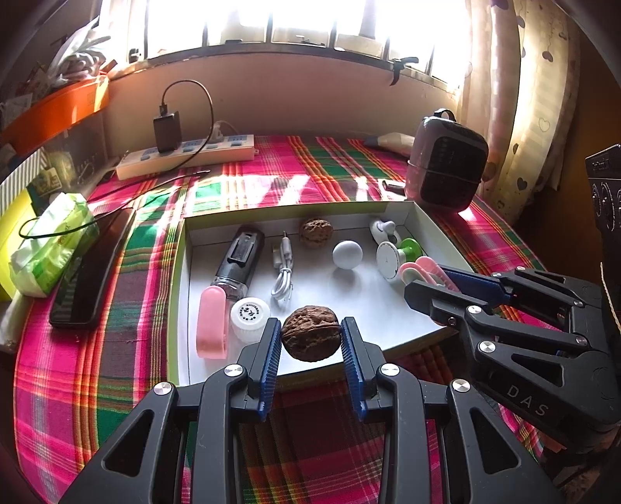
Determine the physical width of the white ball located at (347, 254). Answer: 26 mm
Tell which is farther away: the pink case located at (212, 322) or the power strip located at (186, 158). Answer: The power strip
In this picture, how far from the camera is the walnut located at (311, 337)? Answer: 107 mm
Ranking the small white toy located at (382, 229) and the small heater located at (446, 166) by distance from the camera, which comes out farther? Answer: The small heater
Find the distance between the white ball located at (347, 254) and the camera. Answer: 198 mm
